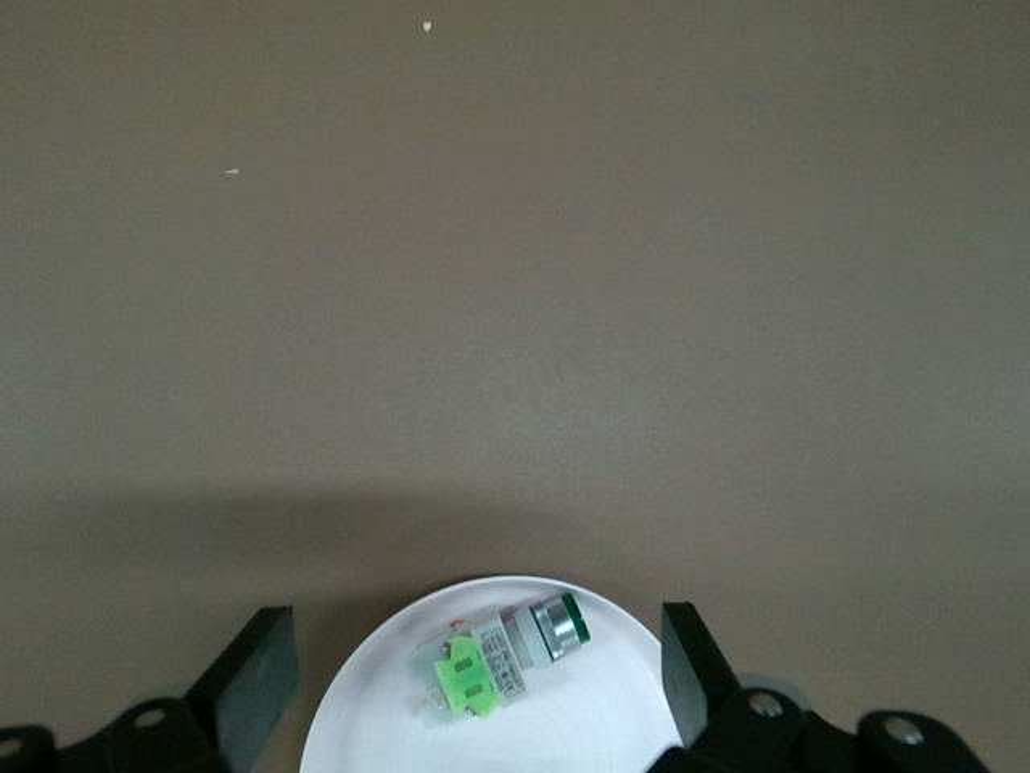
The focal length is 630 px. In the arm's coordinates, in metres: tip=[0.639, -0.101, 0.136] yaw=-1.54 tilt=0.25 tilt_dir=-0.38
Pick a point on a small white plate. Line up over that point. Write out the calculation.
Small white plate: at (591, 715)
Going straight down, the gripper lands at: (464, 545)
Error right in the image ≈ 0.061 m
Error up in the image ≈ -0.082 m
Image right, in the arm's axes = (cos(yaw), sin(yaw)) = (cos(-1.54), sin(-1.54)) = (0.031, -1.000)
Image up, in the arm's axes = (-sin(yaw), cos(yaw)) = (1.000, 0.031)
Move = error right × image right + error up × image up = 0.061 × (0.031, -1.000) + (-0.082) × (1.000, 0.031) = (-0.080, -0.064) m
Goal = tip + move = (0.639, -0.101) + (-0.080, -0.064) = (0.559, -0.165) m
Length of the move = √((-0.080)² + (-0.064)²) = 0.102 m
Lined up already (within 0.02 m)? 0.102 ≥ 0.02, so no
